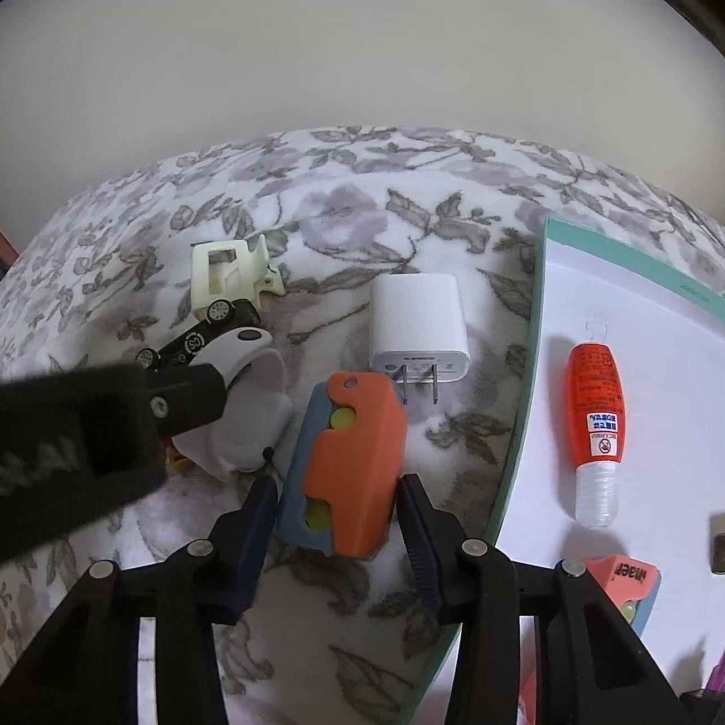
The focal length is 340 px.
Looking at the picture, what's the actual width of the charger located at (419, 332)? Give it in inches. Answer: 1.6 inches.
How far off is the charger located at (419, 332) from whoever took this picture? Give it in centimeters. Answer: 13.2 centimeters.
